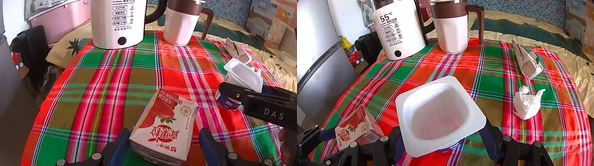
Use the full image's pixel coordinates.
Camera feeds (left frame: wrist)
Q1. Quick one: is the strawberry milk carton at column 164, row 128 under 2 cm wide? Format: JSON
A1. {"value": false}

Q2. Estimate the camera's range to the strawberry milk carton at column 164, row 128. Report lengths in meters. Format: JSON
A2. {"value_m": 0.114}

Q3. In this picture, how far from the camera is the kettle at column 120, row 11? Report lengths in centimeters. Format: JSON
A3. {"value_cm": 21.7}

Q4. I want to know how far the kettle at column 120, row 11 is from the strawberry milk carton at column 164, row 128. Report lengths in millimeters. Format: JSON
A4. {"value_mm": 247}

